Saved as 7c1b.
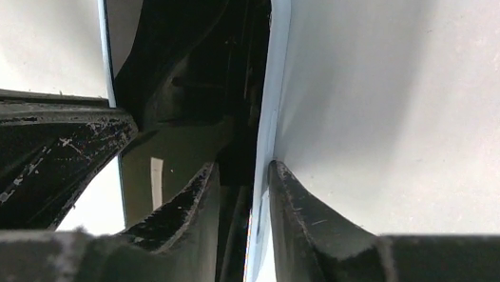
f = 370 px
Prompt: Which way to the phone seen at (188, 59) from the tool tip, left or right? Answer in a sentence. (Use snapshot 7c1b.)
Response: To grasp the phone seen at (188, 59), the jaws have to slide left.

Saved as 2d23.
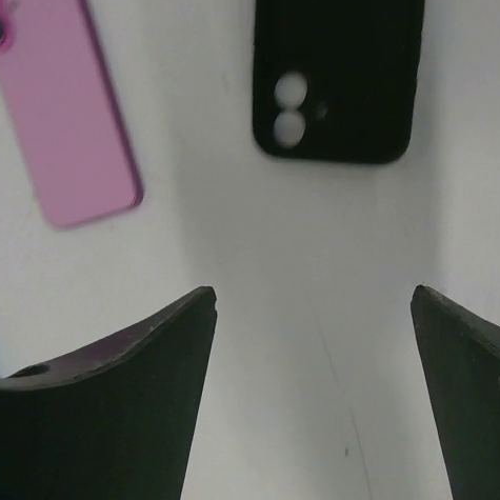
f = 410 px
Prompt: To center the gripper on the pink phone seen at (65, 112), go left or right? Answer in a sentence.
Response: The pink phone seen at (65, 112) lies to the gripper's left.

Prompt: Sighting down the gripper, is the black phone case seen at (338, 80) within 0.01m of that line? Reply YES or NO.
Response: NO

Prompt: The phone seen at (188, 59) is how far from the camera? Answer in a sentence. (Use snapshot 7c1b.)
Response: The distance from the camera to the phone seen at (188, 59) is 0.141m.

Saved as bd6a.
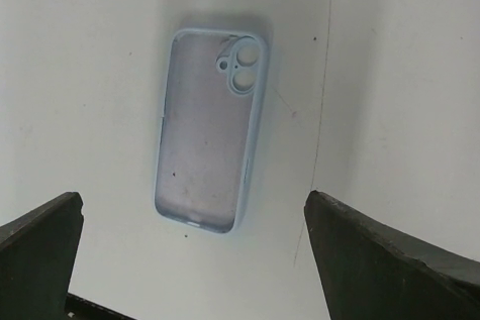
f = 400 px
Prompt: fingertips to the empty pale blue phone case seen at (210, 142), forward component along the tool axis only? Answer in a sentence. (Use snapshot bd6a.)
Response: The forward offset of the empty pale blue phone case seen at (210, 142) from the gripper's fingertips along the tool axis is 0.118m.

